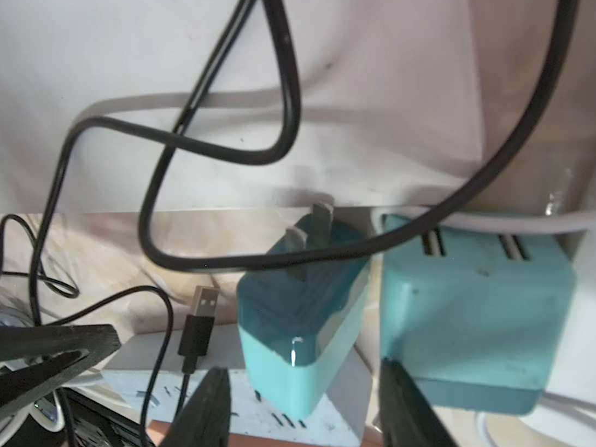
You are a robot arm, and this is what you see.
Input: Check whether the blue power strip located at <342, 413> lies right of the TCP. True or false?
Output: True
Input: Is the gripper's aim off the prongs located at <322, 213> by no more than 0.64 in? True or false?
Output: False
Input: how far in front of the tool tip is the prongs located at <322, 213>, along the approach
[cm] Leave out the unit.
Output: 2.9
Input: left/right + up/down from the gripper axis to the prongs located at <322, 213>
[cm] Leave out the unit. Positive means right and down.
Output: 0.5, -3.2
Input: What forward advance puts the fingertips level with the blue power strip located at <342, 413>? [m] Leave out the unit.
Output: 0.025
